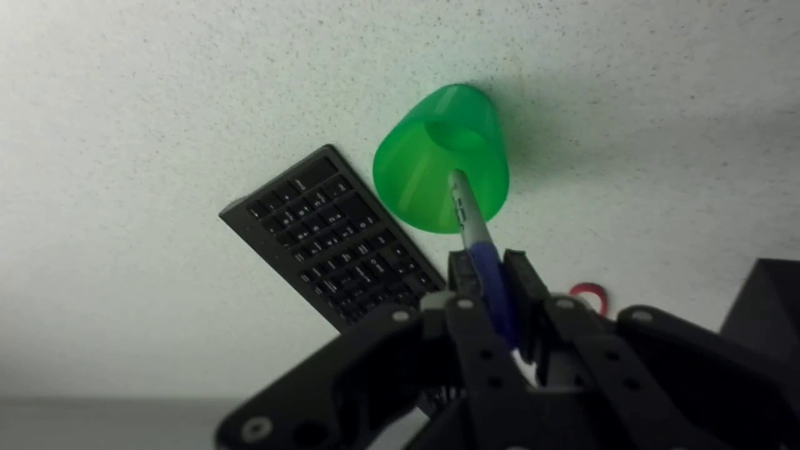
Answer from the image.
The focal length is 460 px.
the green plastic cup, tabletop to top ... 8.0 cm
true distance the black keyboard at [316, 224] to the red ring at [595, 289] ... 25.0 cm
